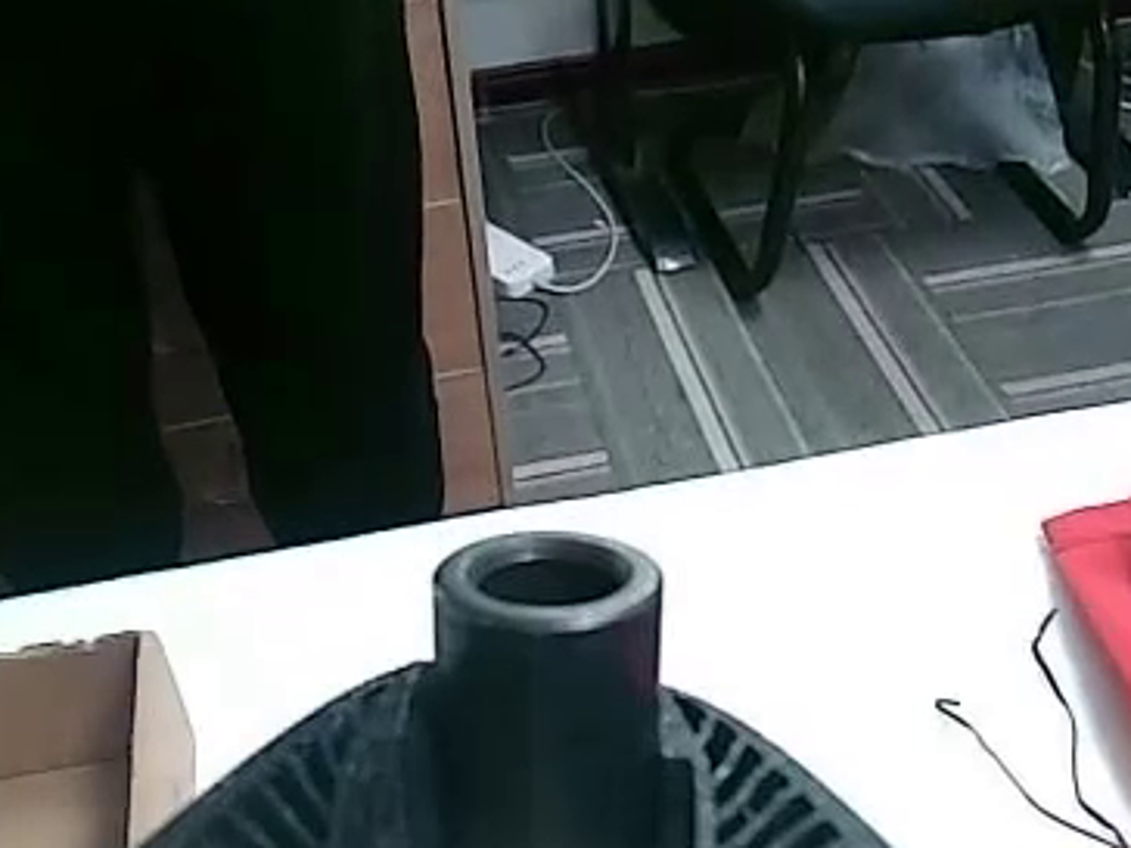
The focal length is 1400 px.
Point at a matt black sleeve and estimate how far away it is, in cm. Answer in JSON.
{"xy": [542, 697], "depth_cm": 12.7}
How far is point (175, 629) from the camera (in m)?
0.45
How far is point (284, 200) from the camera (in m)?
0.86
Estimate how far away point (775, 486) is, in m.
0.48
